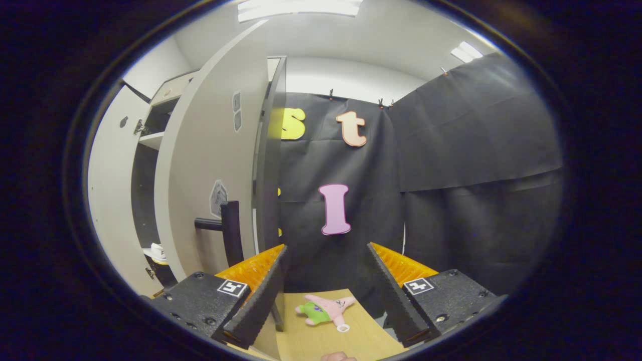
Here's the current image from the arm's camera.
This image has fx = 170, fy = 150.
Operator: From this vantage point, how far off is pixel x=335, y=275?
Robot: Looks like 80.7 cm.
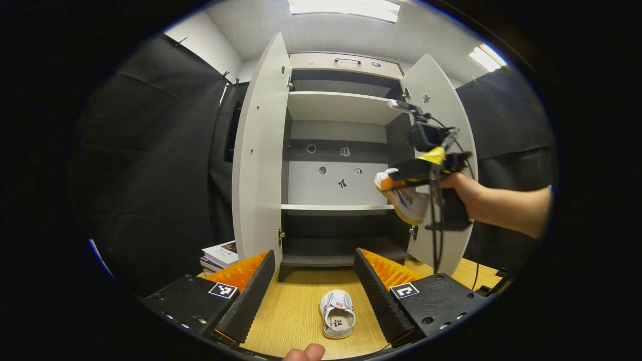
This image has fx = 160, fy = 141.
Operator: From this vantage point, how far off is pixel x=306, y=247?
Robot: Looks like 55.4 cm.
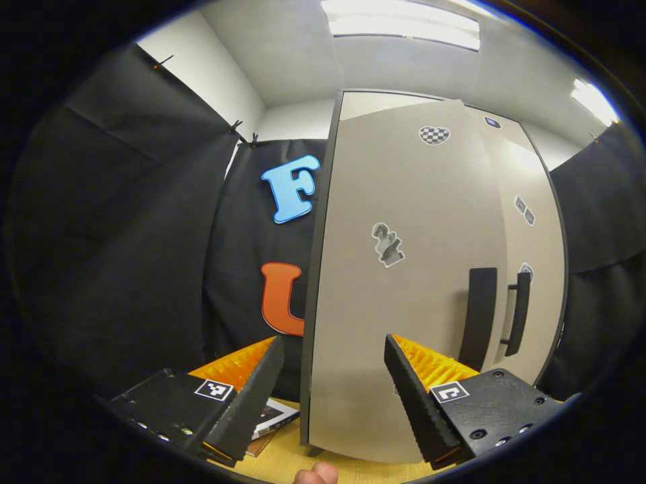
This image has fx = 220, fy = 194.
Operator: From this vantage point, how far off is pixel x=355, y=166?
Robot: Looks like 32.1 cm.
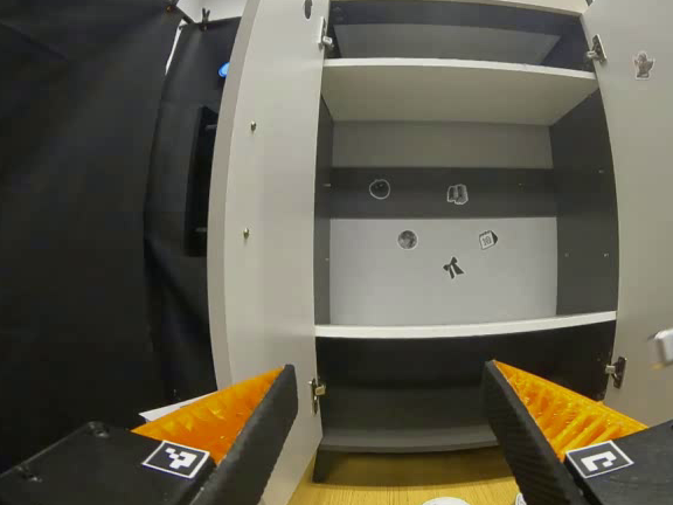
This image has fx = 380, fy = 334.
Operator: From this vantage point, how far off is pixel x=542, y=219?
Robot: Looks like 67.4 cm.
